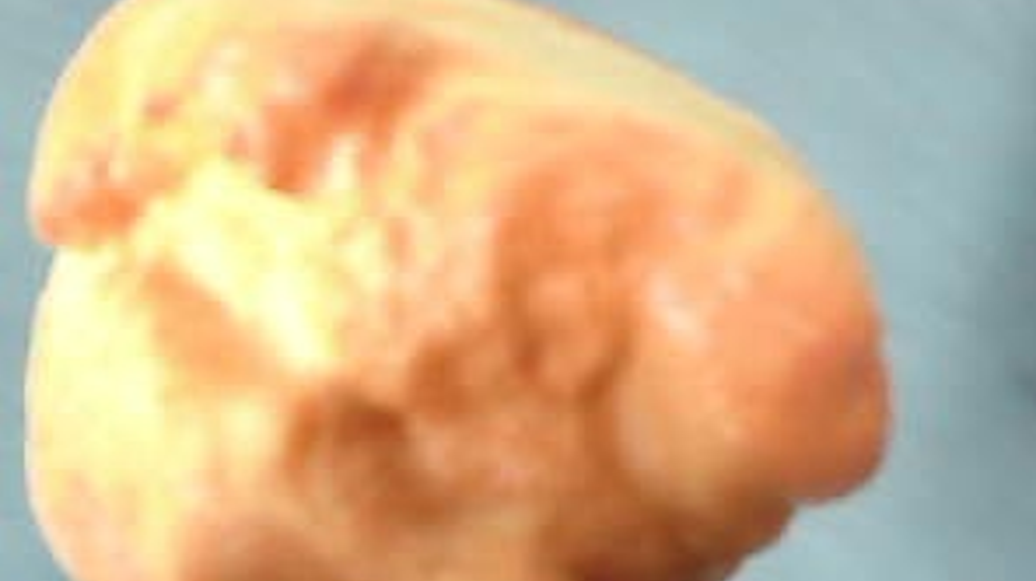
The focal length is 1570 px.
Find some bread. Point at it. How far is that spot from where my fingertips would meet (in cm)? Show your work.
Where the fingertips would meet: at (373, 563), depth ≈ 12.3 cm
Bread: at (439, 365), depth ≈ 8.0 cm
Ahead = object depth - fingertip depth = 8.0 - 12.3 = -4.3 cm
Right of the fingertips ≈ 0.3 cm
Down from the fingertips ≈ -2.0 cm
Distance = √(ahead² + right² + down²) = √((-4.3)² + 0.3² + (-2.0)²) = 4.8 cm
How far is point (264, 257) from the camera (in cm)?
8.3
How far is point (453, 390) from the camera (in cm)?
8.0
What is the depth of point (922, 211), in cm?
26.4
